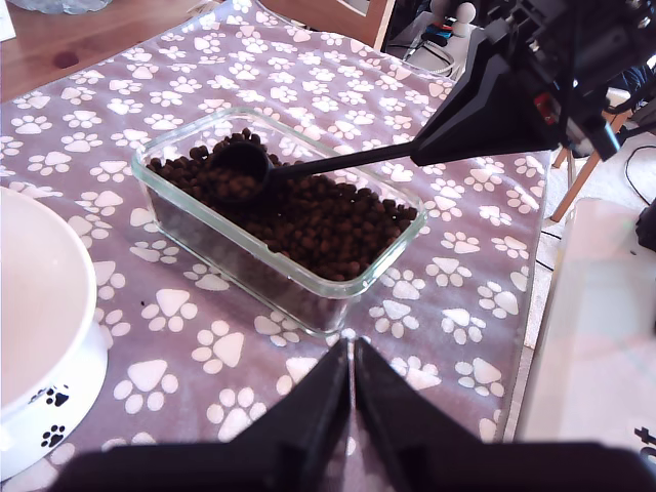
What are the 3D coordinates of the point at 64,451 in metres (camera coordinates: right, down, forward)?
(-0.135, 0.100, 0.231)

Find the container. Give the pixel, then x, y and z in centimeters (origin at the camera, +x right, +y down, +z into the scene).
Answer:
[297, 226], at (-2.6, -1.8, 32.4)

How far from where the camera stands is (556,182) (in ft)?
6.209

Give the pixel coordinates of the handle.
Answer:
[339,158]

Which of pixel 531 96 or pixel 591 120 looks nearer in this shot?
pixel 591 120

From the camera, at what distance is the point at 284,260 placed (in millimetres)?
262

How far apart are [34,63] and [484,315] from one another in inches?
20.70

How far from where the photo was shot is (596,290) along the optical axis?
0.376 m

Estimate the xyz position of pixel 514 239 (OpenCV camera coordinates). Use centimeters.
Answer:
(15.8, -1.1, 41.0)

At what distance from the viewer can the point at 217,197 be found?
0.314 metres

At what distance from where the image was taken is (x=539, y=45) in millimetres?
247

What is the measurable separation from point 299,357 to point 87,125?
311 mm

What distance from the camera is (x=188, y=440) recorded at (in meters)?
0.245

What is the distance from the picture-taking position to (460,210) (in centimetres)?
42.7

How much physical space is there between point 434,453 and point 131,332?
0.268 metres

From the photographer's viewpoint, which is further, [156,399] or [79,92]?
[79,92]

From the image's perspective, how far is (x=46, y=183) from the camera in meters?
0.367

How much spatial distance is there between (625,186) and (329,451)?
232.0cm

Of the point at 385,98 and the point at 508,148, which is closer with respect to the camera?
the point at 508,148
